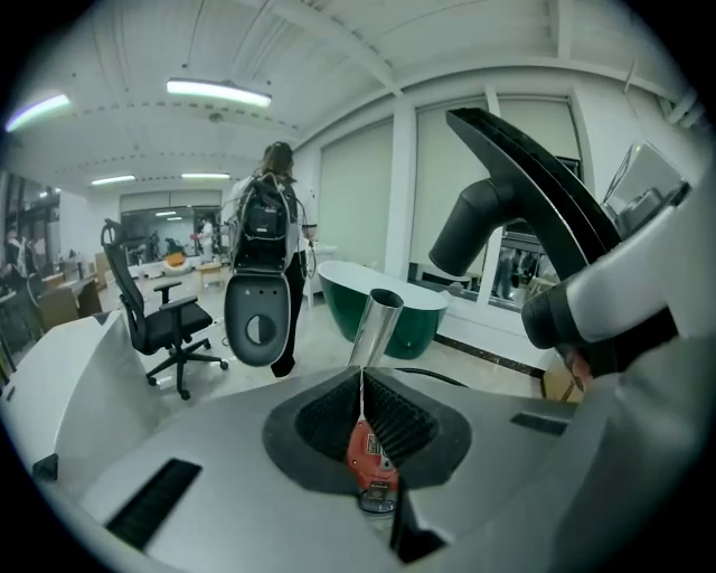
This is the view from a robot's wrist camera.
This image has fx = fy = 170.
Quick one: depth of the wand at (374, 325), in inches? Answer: ~5.7 inches
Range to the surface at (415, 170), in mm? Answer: ~1584 millimeters
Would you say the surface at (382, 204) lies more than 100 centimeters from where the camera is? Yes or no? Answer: yes
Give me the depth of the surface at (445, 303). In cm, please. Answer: ~124.0 centimeters
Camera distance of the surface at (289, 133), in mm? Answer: ~2158 millimeters
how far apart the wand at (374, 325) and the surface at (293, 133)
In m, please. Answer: ~3.503 meters
